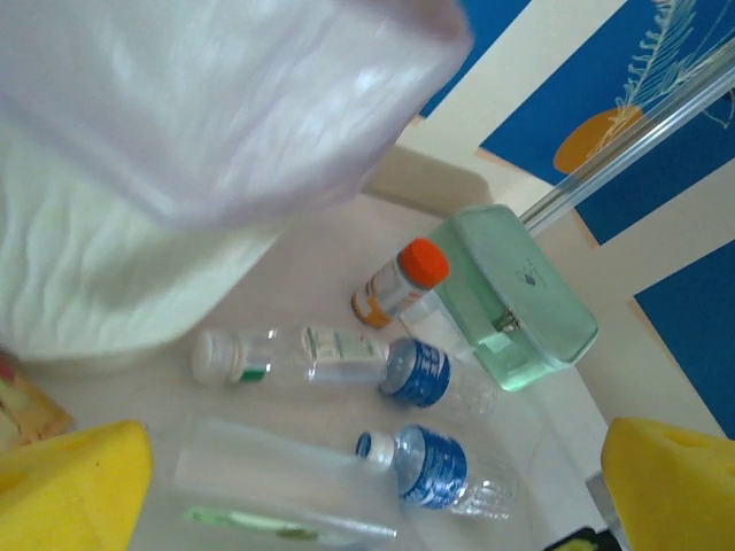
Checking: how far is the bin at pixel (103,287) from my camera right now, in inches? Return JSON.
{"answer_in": 8.4}

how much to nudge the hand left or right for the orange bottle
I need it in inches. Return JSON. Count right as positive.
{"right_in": 1.0}

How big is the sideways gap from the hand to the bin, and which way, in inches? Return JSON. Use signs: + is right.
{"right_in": -5.1}

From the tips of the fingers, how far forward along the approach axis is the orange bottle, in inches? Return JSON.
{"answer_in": 13.7}

